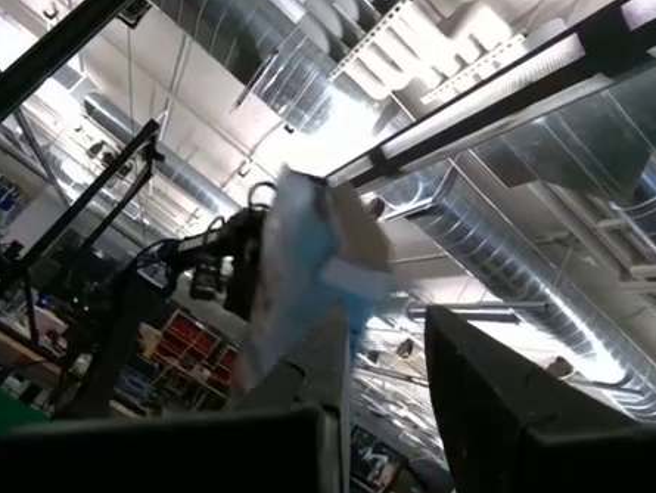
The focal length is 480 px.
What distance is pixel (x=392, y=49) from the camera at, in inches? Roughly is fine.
It's about 100 in away.
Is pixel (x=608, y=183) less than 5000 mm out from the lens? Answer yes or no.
Yes.
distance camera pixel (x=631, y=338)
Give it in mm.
Around 3568 mm.
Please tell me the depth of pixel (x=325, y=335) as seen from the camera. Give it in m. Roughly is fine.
I'd estimate 0.09 m.
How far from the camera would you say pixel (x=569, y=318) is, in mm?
3445 mm.
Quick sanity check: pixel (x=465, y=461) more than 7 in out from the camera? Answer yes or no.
No.
